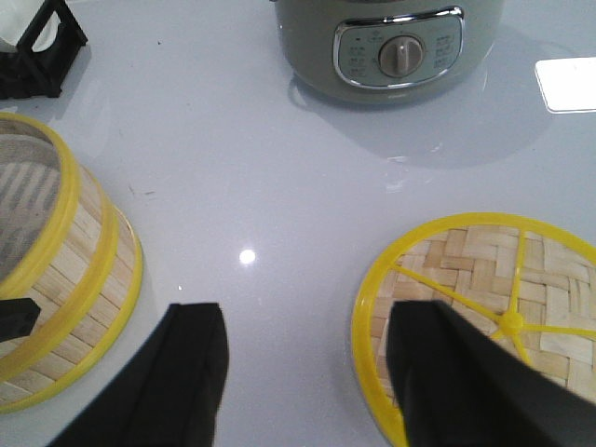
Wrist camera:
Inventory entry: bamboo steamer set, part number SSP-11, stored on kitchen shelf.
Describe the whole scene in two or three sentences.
A pale, shiny tabletop holds an open woven basket with yellow rims on the left and a round woven lid on the right. A grey cooking appliance with a dial on its front stands at the back, with a white rectangular item at the right edge and a black object holding something white in the top left corner. Blurry black gripper fingers reach in from the bottom.
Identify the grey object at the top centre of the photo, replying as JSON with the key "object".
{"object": "cooking appliance with a dial, like a slow cooker"}
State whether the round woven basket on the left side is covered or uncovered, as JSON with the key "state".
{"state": "uncovered"}
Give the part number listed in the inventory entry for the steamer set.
The part number listed is SSP-11.
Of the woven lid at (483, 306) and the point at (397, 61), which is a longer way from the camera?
The point at (397, 61)
